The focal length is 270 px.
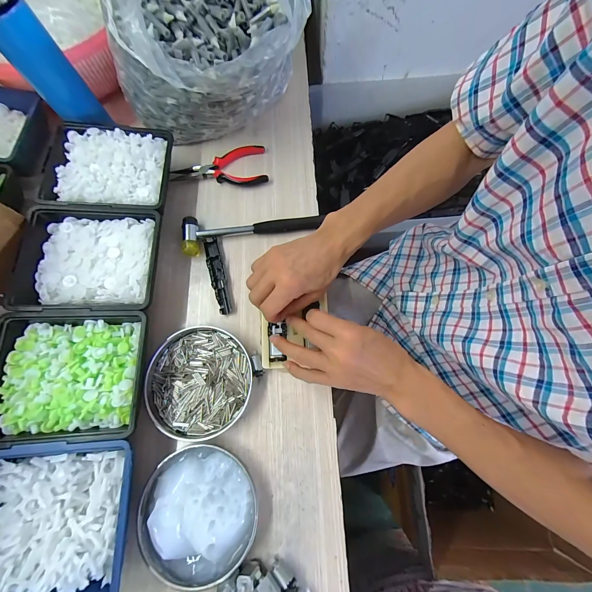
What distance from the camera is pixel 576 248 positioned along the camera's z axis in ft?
0.651

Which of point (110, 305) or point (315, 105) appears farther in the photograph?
point (315, 105)

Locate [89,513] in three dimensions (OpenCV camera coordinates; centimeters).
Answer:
(-21.4, 22.5, 28.3)

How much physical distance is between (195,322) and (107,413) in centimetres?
14.4

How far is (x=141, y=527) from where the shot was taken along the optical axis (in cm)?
30.5

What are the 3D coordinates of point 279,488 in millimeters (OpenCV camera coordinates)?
(-19, 230, 327)

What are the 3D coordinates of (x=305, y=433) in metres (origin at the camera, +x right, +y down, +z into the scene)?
(0.012, 0.173, 0.344)

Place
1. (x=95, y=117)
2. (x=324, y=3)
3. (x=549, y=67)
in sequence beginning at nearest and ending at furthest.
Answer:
(x=549, y=67), (x=95, y=117), (x=324, y=3)

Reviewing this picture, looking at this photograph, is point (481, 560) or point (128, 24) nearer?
point (128, 24)

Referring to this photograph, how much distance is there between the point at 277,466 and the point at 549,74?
462 mm

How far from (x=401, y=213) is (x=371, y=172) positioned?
0.392 metres

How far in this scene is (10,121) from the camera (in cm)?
46.1

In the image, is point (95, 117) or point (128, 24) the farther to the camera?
point (95, 117)

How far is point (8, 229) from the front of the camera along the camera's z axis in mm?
349

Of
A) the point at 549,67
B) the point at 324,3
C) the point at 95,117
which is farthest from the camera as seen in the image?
the point at 324,3

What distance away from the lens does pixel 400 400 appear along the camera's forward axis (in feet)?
0.945

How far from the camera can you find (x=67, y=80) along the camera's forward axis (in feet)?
1.284

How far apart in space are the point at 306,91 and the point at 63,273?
51.0cm

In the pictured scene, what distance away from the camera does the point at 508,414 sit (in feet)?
1.112

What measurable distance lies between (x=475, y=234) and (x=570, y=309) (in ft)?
0.415

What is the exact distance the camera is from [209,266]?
40.7cm

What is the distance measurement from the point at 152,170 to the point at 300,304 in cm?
31.1

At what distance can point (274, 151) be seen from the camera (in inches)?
19.01
